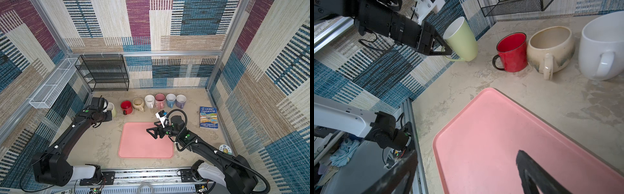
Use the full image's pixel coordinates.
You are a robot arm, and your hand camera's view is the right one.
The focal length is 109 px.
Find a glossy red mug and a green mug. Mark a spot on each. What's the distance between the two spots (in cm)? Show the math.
Glossy red mug: pixel (511, 52), depth: about 31.6 cm
Green mug: pixel (460, 38), depth: about 30.8 cm
Offset across the image: about 15.2 cm
Depth offset = 31.6 - 30.8 = 0.8 cm
Total distance = sqrt(offset across the image^2 + depth offset^2) = sqrt(15.2^2 + 0.8^2) = 15.2 cm
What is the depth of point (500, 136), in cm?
27.4
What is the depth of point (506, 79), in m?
0.377
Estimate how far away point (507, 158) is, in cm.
24.0
